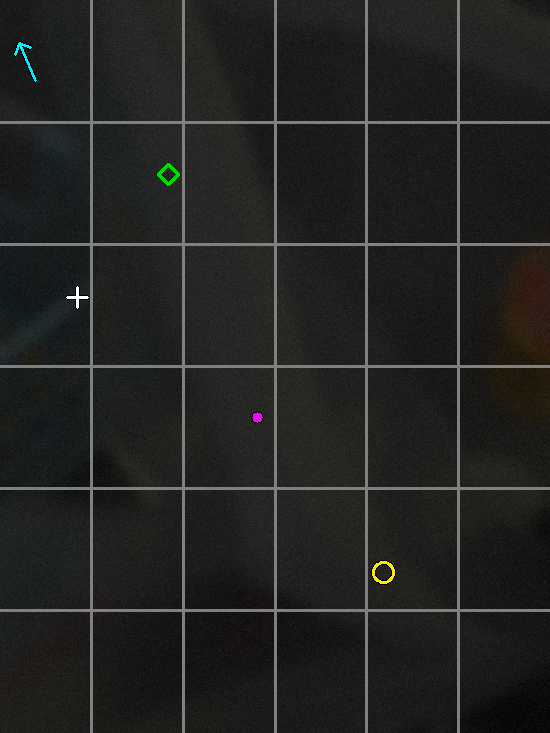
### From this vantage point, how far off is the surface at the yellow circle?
9.6cm

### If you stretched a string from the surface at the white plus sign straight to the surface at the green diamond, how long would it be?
22.4cm

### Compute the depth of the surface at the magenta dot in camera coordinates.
10.4cm

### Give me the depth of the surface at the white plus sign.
33.7cm

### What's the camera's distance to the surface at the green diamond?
11.8cm

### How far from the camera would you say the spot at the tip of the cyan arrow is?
59.2cm

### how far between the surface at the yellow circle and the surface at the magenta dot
1.9cm

